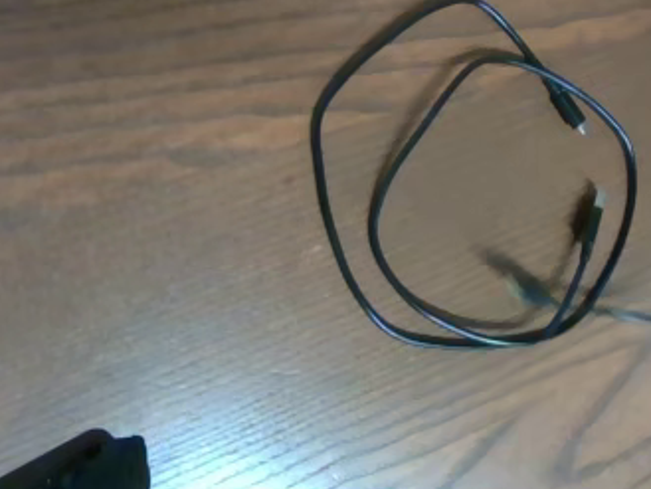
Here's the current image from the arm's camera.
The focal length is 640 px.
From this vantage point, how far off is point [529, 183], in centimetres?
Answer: 35.7 centimetres.
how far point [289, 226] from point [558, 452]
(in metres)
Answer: 0.202 metres.
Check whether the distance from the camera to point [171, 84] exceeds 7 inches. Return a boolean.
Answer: True
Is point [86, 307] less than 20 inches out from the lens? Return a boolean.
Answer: True
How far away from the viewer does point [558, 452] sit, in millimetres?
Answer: 357 millimetres.
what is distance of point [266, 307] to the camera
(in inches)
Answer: 12.4 inches.
